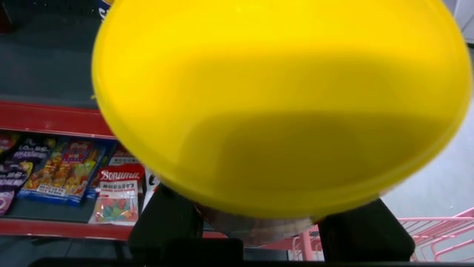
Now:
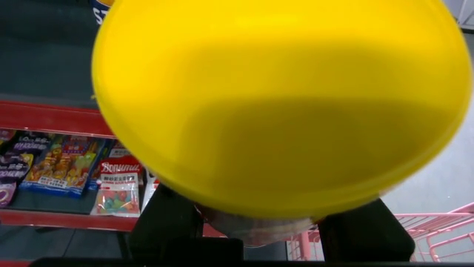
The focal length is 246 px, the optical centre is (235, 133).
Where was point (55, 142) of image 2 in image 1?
[54, 150]
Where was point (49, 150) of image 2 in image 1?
[49, 159]
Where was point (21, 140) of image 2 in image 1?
[21, 149]
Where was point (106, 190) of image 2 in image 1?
[105, 198]
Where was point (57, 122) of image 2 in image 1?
[59, 122]
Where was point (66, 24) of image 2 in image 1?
[70, 31]
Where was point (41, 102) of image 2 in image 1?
[44, 103]
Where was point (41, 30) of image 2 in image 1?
[45, 37]
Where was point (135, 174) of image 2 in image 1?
[134, 182]
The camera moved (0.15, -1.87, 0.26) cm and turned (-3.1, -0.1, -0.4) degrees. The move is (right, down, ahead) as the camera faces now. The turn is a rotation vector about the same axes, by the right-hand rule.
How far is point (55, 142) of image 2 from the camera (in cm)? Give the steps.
Match in image 1: (54, 150)
Lens distortion: small
With the camera's turn undone = (54, 150) rotated by (3.1, 0.1, 0.4) degrees = (55, 135)
Shift in y = 135 - 142 = -7 px, too small to triangulate
Estimated depth ≈ 72.9 cm
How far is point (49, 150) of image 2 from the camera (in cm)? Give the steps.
Match in image 1: (49, 159)
Lens distortion: small
With the camera's turn undone = (49, 159) rotated by (3.1, 0.1, 0.4) degrees = (50, 144)
Shift in y = 144 - 150 = -6 px, too small to triangulate
Estimated depth ≈ 71.3 cm
